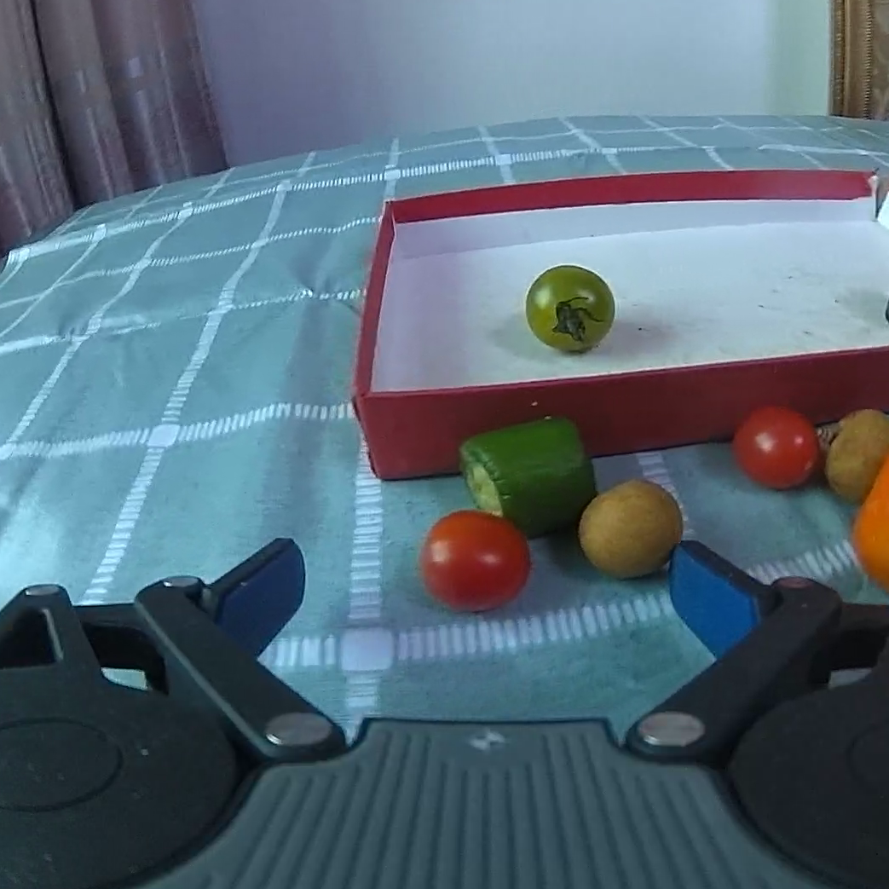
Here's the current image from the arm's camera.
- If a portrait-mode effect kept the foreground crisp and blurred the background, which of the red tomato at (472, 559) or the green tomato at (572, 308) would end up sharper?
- the red tomato
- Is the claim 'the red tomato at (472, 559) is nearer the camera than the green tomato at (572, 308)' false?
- no
